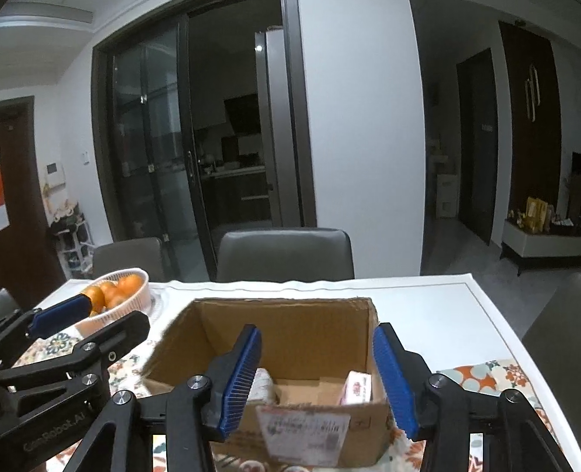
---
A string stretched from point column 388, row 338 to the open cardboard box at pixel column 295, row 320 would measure 0.2 meters.
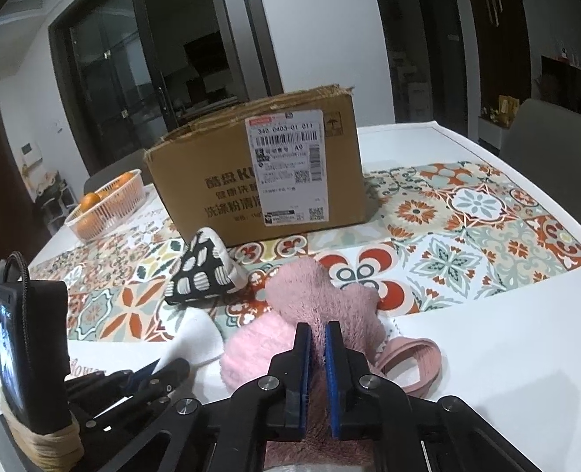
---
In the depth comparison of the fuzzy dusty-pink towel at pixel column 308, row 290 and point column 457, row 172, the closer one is the fuzzy dusty-pink towel at pixel column 308, row 290.
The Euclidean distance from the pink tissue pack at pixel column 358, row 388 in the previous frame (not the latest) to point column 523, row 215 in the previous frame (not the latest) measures 2.4 meters.
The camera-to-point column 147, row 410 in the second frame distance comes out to 0.1 meters.
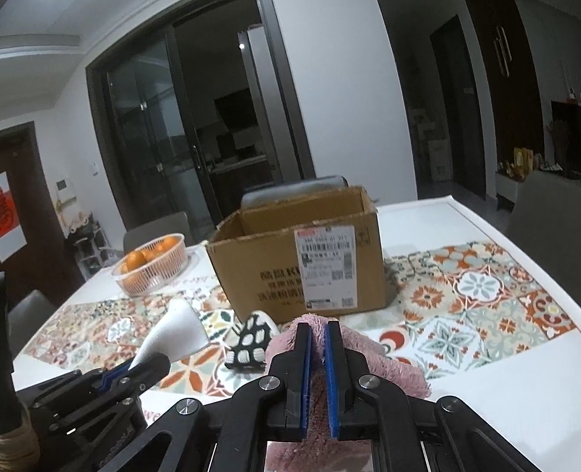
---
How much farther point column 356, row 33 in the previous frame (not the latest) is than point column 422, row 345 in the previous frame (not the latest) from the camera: 0.9 meters.
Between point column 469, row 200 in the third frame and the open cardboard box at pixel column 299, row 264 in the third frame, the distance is 2.9 meters.
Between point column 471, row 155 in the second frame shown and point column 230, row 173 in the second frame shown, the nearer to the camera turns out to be point column 230, row 173 in the second frame shown.
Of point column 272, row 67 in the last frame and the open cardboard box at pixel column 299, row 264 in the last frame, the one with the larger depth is point column 272, row 67 in the last frame.
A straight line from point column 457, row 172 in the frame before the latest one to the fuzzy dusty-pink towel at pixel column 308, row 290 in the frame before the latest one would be 0.4 meters long.
